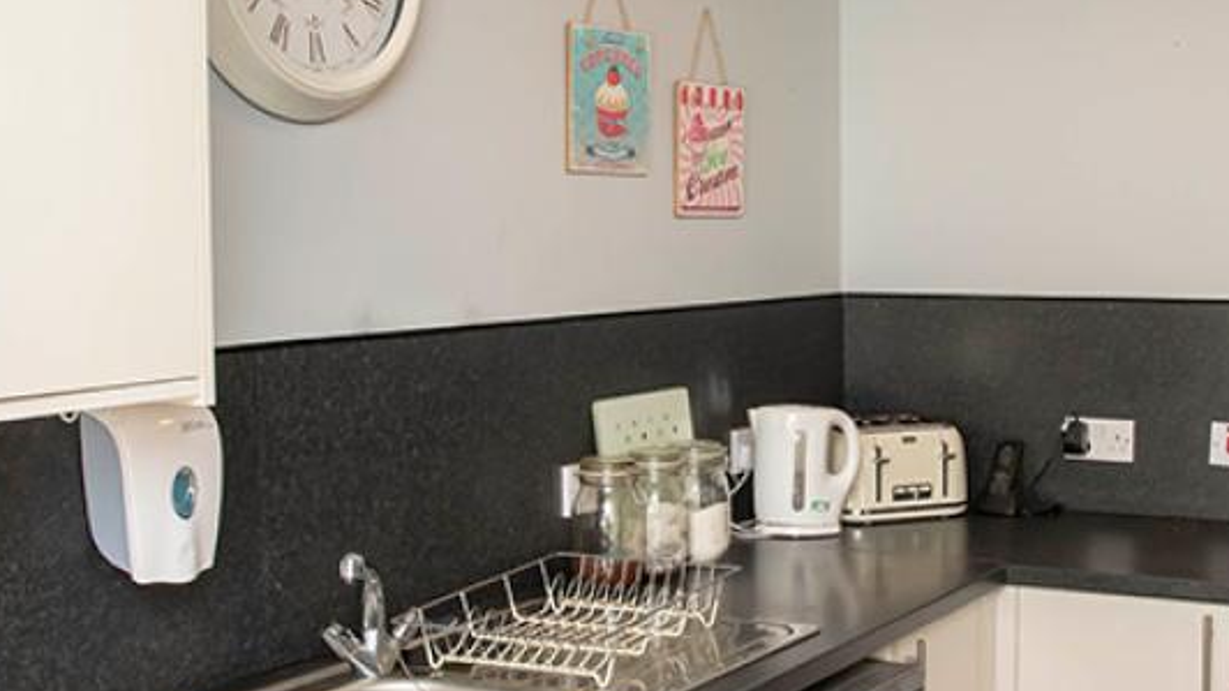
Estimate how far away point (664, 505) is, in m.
3.18
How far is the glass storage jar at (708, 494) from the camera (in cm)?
330.5
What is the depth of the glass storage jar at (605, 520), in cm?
316.0
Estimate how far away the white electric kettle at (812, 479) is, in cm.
360.7
